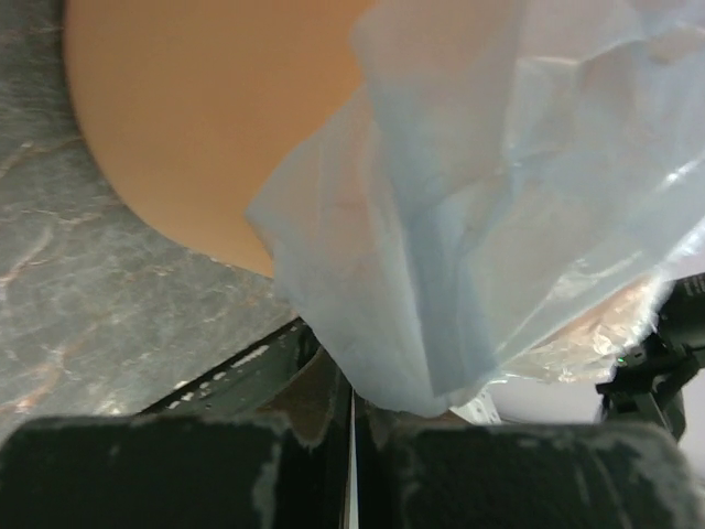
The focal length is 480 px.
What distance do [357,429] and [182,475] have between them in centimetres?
4.7

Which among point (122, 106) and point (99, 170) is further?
point (99, 170)

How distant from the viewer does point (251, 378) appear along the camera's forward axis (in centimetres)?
41.4

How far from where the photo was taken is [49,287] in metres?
0.24

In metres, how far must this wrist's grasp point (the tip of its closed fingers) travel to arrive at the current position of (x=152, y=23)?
0.14

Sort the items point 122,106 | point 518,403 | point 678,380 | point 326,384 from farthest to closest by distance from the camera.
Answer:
point 518,403
point 678,380
point 122,106
point 326,384

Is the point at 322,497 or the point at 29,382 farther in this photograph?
the point at 29,382

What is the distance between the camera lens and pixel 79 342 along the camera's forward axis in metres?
0.26

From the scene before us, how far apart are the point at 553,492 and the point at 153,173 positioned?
0.22 m

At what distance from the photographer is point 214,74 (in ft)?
0.60

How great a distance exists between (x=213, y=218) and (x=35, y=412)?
0.14 meters

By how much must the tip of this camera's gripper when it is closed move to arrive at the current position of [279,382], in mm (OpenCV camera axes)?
(-70, 94, 307)

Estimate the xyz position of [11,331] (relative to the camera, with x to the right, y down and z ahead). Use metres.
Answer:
(-0.161, 0.032, 0.225)

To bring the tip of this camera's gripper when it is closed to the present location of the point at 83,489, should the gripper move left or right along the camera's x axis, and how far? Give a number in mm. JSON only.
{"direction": "left", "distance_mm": 17}

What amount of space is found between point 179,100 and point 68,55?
0.208ft

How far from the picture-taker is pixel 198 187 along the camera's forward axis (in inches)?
8.47

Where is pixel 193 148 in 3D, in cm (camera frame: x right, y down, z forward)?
(-6.7, -4.9, 20.1)

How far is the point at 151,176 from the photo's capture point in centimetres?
22.2

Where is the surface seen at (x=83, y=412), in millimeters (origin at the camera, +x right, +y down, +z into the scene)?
(-153, 84, 270)

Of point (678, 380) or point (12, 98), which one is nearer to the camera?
point (12, 98)

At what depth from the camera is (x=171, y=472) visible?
1.20 inches

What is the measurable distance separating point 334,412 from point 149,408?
0.918ft

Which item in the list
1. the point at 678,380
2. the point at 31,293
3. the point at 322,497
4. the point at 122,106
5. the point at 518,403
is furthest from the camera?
the point at 518,403

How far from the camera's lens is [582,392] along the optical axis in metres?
0.78

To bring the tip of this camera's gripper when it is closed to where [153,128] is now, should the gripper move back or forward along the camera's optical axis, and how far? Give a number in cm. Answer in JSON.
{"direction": "forward", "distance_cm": 5.3}

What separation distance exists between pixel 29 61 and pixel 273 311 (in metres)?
0.27

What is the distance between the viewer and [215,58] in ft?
0.58
